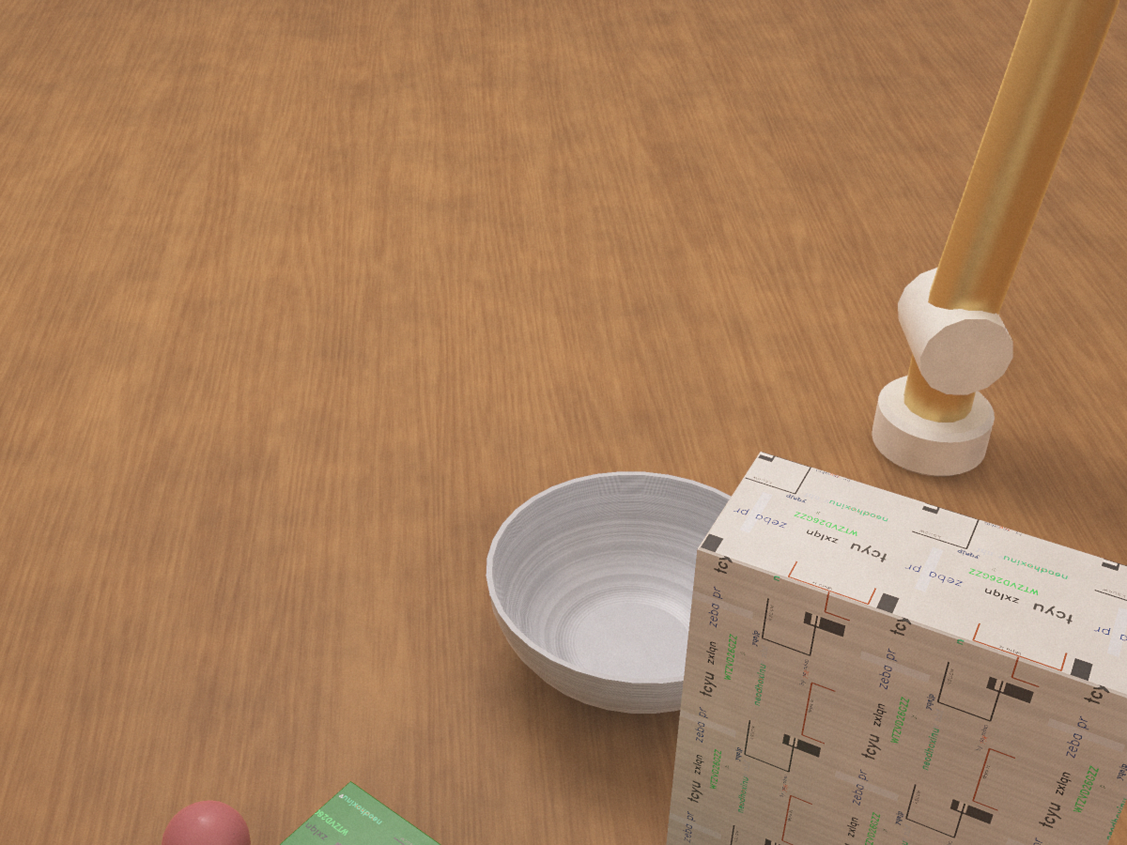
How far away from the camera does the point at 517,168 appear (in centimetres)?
122.6

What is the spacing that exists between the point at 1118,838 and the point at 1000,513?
0.794 feet

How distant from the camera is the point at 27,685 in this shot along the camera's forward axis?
0.73 meters

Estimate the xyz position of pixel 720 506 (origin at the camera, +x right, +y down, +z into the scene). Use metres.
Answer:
(0.089, 0.048, 0.774)

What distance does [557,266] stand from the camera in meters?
1.09

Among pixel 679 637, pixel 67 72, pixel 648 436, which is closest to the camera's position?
pixel 679 637

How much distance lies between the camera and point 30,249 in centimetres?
109.5

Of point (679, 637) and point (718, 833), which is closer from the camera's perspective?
point (718, 833)

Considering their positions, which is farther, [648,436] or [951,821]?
[648,436]

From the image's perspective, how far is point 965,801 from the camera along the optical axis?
1.641 feet

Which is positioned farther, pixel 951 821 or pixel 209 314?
pixel 209 314

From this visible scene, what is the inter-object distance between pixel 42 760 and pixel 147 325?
1.325ft

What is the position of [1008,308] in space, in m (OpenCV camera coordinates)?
(0.342, -0.088, 1.052)

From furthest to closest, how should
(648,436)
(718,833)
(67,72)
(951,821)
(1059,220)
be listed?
(67,72) → (1059,220) → (648,436) → (718,833) → (951,821)

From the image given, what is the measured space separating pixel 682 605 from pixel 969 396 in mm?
242

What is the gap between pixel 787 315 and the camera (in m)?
1.04

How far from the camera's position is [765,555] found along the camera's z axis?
0.49 meters

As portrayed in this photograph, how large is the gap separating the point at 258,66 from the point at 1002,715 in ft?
3.73

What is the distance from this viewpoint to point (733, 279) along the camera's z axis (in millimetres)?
1079

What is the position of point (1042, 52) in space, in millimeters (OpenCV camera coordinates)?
(256, -198, 731)

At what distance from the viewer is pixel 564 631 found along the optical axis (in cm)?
76.1

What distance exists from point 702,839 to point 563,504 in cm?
24.3

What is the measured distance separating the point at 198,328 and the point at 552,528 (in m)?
0.37
